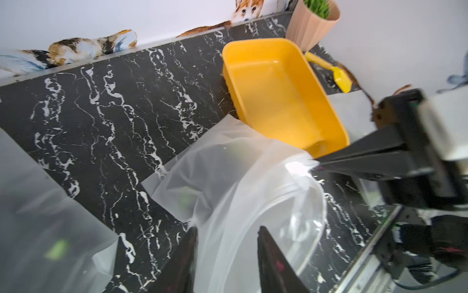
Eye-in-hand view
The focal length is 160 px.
the yellow tray @ (281,104) along-axis offset from fingertips (meters)	0.412
the yellow tray @ (281,104) lateral offset from jaws (meters; positive means right)	0.156
